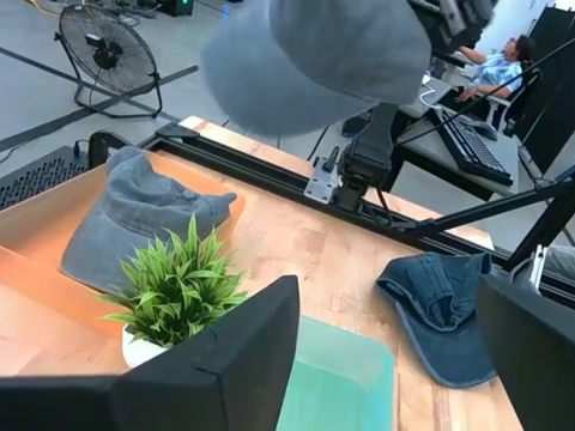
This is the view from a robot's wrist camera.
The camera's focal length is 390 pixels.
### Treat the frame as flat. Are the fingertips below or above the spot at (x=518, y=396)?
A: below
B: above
B

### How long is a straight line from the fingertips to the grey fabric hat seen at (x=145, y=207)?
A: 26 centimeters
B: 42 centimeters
B

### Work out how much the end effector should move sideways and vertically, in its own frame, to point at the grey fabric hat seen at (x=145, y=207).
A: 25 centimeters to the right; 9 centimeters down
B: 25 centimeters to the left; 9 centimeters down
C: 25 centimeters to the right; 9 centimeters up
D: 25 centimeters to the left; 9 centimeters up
B

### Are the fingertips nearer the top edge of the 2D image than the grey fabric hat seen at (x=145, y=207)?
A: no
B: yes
A

